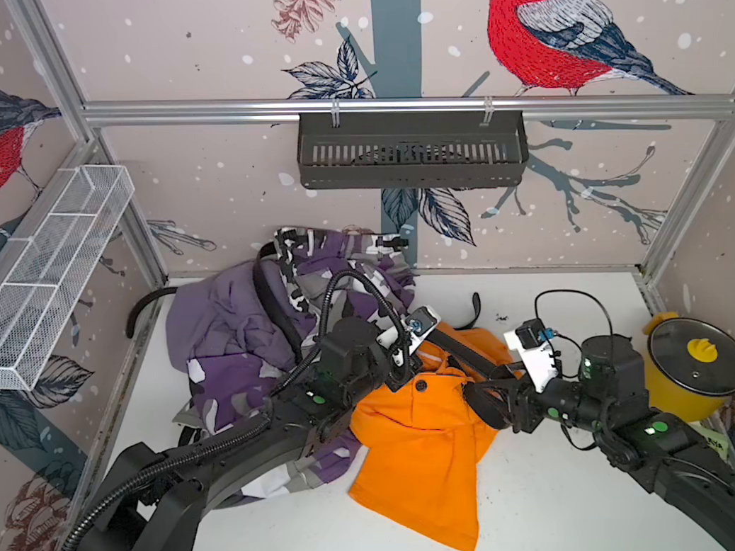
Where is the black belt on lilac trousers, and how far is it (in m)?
(132, 315), 1.163 m
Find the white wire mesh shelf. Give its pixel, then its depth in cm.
(74, 219), 89.1 cm
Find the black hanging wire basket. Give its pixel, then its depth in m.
(337, 150), 0.958 m
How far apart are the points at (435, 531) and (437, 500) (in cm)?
5.0
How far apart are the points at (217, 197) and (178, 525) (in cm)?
82.6
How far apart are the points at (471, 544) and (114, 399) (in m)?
0.77
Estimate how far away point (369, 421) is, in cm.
88.4
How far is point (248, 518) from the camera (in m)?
0.88
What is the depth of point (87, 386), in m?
1.00
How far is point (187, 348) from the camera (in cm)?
103.4
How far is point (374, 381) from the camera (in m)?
0.71
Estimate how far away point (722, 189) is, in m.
1.02
